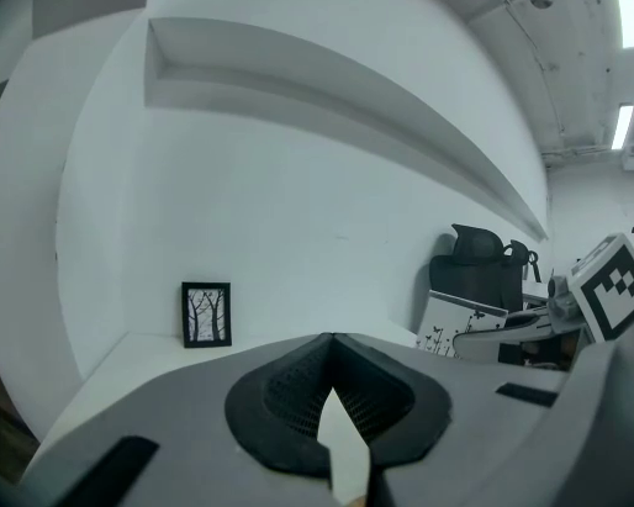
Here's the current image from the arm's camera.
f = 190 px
Would you say point (439, 322) sits under 350mm away from the camera? True or false?
true
Would you say point (432, 157) sits under 500mm away from the camera? True or false?
false
Would you say point (197, 252) sits under 200mm away from the camera? True or false?
false
Would you say point (291, 157) sits under 210mm away from the camera? True or false?
false
Would you say point (316, 265) sits under 300mm away from the camera? True or false?
false
Would you say point (172, 209) sits under 910mm away from the camera? True or false?
true
